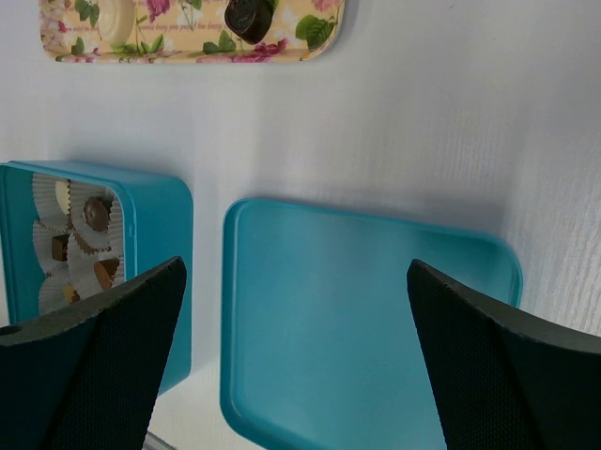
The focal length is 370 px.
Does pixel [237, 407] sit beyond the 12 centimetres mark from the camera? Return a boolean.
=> True
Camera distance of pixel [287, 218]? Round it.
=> 25 centimetres
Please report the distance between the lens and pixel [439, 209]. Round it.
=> 20 centimetres
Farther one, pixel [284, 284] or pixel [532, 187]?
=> Pixel [284, 284]
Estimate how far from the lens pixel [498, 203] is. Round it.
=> 18 centimetres
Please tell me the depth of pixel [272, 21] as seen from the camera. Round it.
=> 23 centimetres
